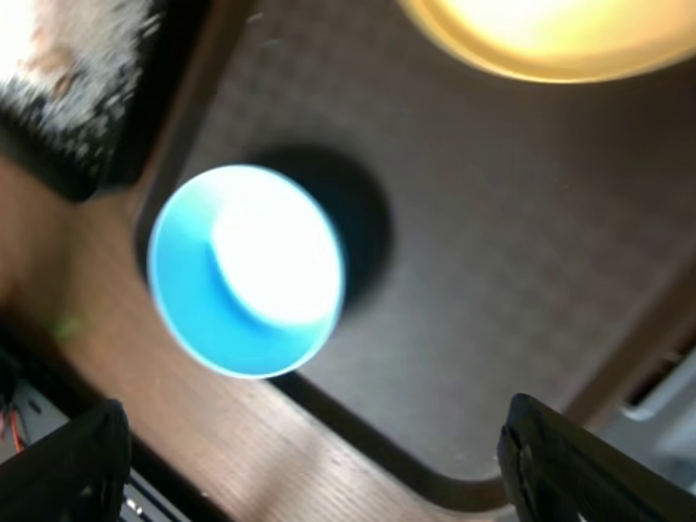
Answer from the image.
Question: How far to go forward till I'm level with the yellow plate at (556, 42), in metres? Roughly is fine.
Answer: 0.19 m

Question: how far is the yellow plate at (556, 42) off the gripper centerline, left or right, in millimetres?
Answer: right by 120 mm

